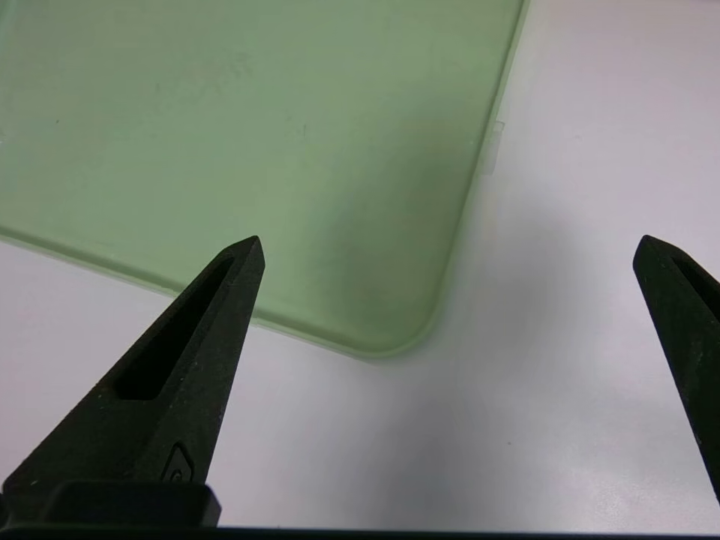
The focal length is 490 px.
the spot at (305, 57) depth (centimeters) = 30.1
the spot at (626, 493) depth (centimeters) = 20.5
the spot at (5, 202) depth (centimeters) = 35.1
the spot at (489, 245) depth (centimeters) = 24.6
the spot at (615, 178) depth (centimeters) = 23.4
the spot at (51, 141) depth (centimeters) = 34.9
